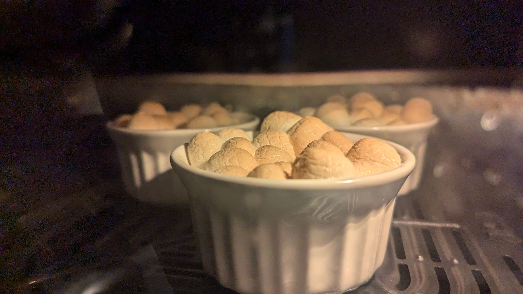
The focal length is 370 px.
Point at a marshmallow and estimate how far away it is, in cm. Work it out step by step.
Position in the image: (321, 164)
Edges: (292, 164), (353, 166)
Span in the image = sqrt((353 - 292)^2 + (166 - 164)^2) = 61 px
True span: about 2.2 cm
Depth = focal length * true span / span in the image = 370 * 2.2 / 61 = 13.3 cm
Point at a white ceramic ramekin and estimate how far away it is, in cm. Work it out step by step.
Position in the image: (155, 159)
Edges: (121, 174), (259, 118)
Span in the image = sqrt((259 - 121)^2 + (174 - 118)^2) = 149 px
True span: about 8.0 cm
Depth = focal length * true span / span in the image = 370 * 8.0 / 149 = 19.9 cm
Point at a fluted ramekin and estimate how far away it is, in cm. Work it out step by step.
Position in the image: (291, 227)
Edges: (195, 227), (388, 227)
Span in the image = 388 - 195 = 193 px
True span: about 7.2 cm
Depth = focal length * true span / span in the image = 370 * 7.2 / 193 = 13.8 cm
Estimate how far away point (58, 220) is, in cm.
18.4
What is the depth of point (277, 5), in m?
0.21
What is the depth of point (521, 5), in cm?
18.2
